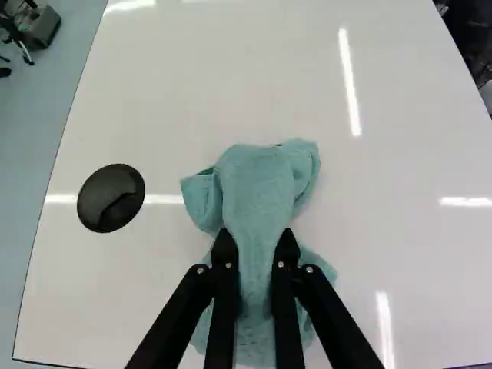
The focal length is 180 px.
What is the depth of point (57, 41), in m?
1.460
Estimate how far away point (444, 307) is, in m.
0.177
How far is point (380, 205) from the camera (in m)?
0.209
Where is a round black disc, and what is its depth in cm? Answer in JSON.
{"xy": [111, 197], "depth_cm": 22.9}
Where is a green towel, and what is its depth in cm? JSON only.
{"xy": [260, 181], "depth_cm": 13.5}
